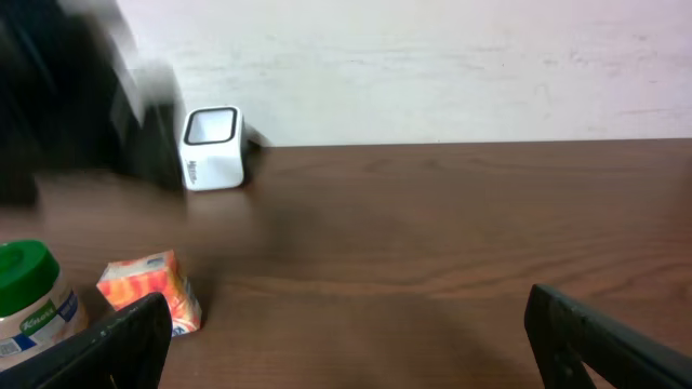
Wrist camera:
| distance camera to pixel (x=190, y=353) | 27.7 centimeters. |
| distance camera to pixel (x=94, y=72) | 15.7 centimeters. |
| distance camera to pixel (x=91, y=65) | 15.7 centimeters. |
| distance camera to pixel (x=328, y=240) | 39.3 centimeters. |
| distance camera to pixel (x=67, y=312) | 27.8 centimeters. |
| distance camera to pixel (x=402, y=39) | 52.7 centimeters. |
